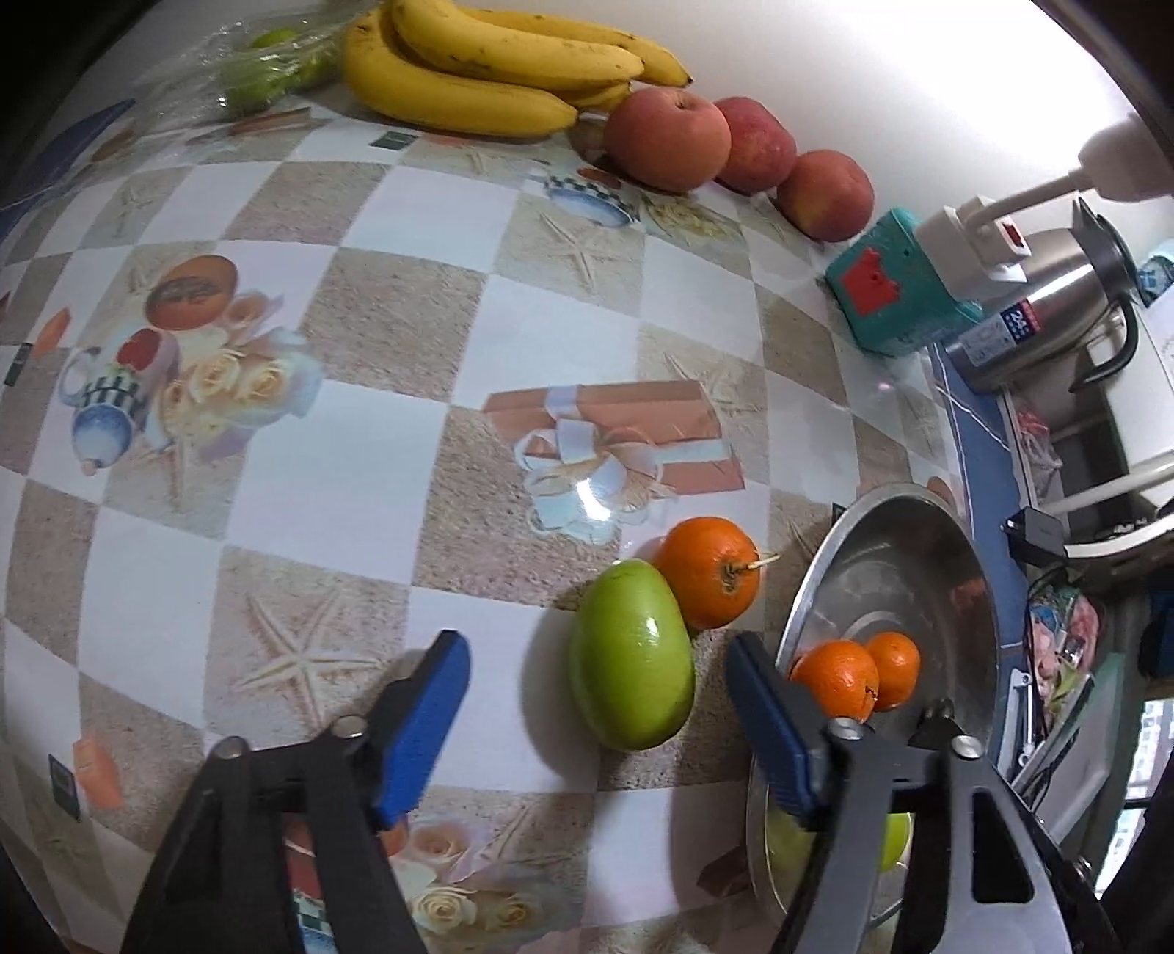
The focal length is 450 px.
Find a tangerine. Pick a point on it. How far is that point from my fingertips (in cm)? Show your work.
Where the fingertips would meet: at (593, 634), depth ≈ 13.1 cm
Tangerine: at (708, 571), depth ≈ 13.0 cm
Ahead = object depth - fingertip depth = 13.0 - 13.1 = -0.1 cm
Right of the fingertips ≈ 3.4 cm
Down from the fingertips ≈ -1.9 cm
Total distance = √(ahead² + right² + down²) = √((-0.1)² + 3.4² + (-1.9)²) = 3.9 cm
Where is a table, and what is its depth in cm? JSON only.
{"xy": [293, 470], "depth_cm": 11.9}
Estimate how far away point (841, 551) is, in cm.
17.8
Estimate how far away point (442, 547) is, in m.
0.13
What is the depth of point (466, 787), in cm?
11.7
